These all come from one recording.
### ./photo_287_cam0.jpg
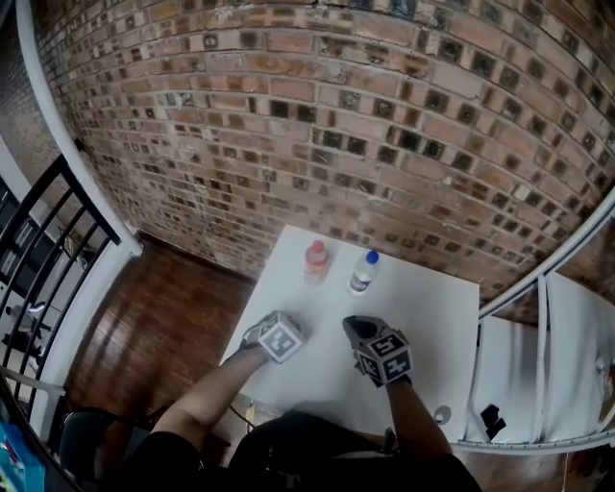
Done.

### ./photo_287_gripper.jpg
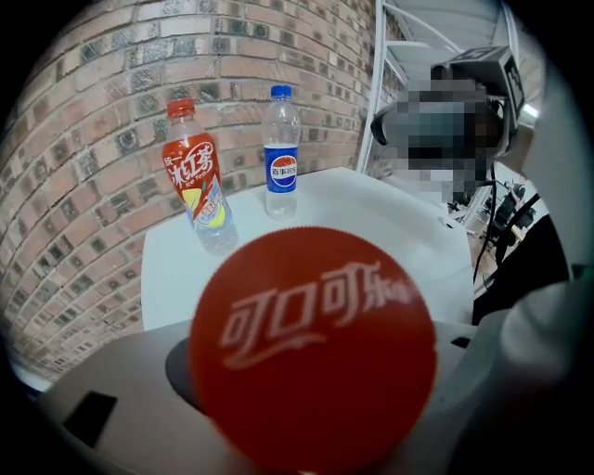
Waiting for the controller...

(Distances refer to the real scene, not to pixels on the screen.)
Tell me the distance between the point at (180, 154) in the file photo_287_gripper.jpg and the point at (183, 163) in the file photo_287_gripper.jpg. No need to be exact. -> approximately 1 cm
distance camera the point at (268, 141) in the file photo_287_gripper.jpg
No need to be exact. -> approximately 19 cm
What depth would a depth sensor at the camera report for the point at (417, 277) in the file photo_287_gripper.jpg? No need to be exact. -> approximately 20 cm
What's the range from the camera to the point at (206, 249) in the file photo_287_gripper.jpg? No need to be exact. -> approximately 21 cm
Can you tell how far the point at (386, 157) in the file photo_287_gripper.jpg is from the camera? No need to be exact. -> approximately 98 cm
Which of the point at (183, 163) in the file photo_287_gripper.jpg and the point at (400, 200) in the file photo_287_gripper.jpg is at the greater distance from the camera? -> the point at (400, 200) in the file photo_287_gripper.jpg
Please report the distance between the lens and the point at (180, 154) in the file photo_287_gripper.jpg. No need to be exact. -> approximately 11 cm
